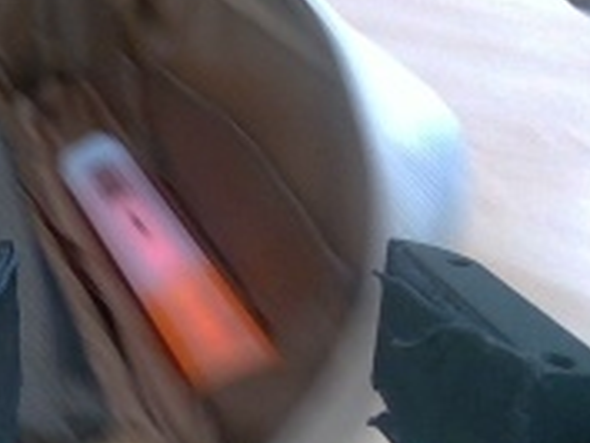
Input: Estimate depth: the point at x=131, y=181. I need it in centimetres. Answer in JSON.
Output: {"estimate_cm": 24.4}
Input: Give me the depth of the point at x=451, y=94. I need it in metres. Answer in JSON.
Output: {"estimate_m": 0.324}
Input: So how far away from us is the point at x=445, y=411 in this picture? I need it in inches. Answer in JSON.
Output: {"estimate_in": 3.4}
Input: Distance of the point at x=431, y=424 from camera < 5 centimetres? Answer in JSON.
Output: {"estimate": false}
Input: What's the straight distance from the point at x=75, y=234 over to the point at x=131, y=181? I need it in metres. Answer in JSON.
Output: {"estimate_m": 0.028}
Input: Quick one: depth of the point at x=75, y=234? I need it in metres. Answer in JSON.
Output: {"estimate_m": 0.231}
